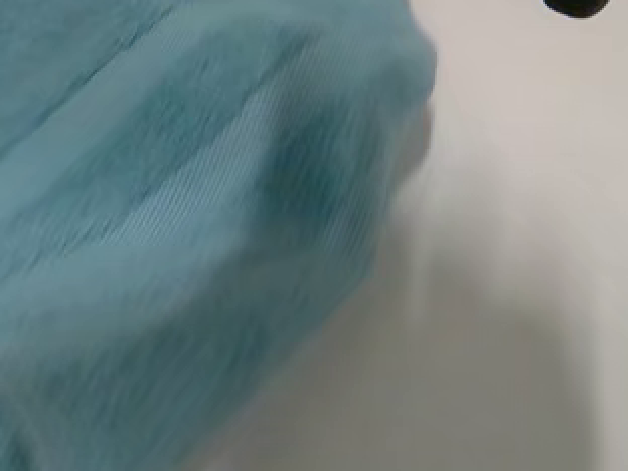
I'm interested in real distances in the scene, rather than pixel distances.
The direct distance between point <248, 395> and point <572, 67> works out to 11.6 inches.
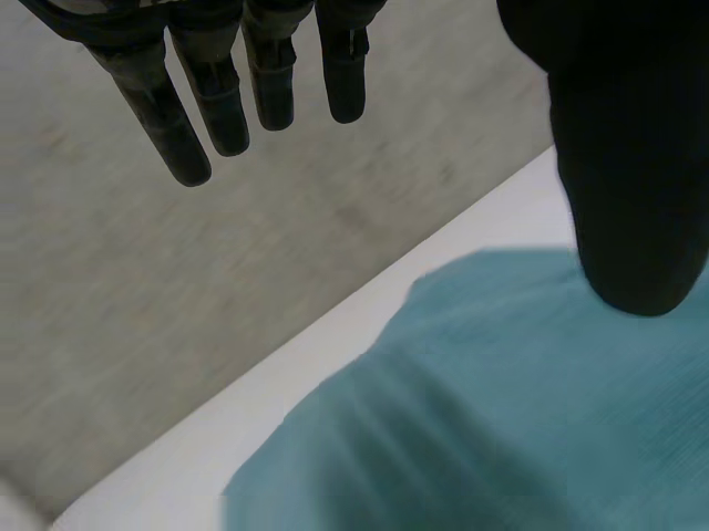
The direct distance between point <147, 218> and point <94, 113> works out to 5.9 inches.
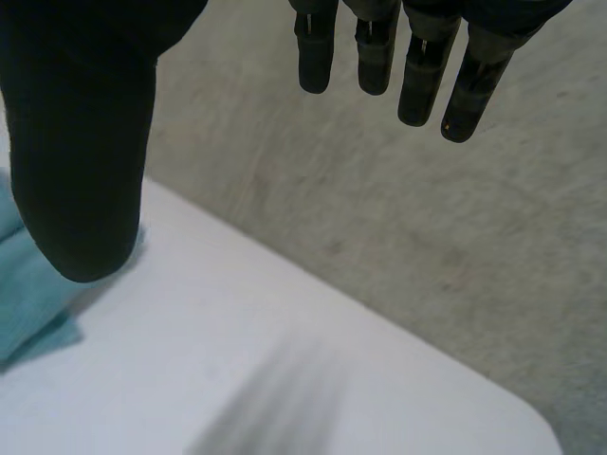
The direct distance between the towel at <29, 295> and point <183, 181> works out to 18.7 inches.
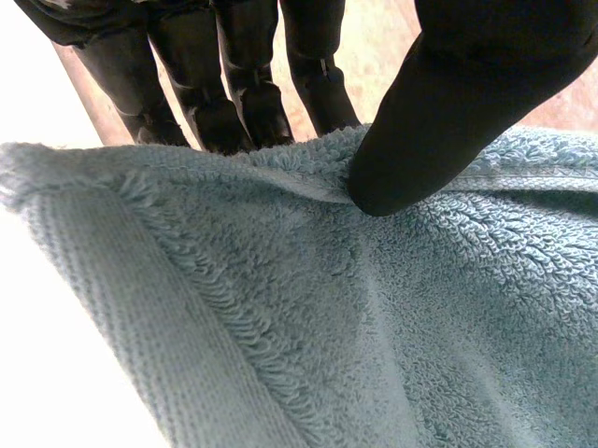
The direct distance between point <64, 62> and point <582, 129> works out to 34.9 inches.
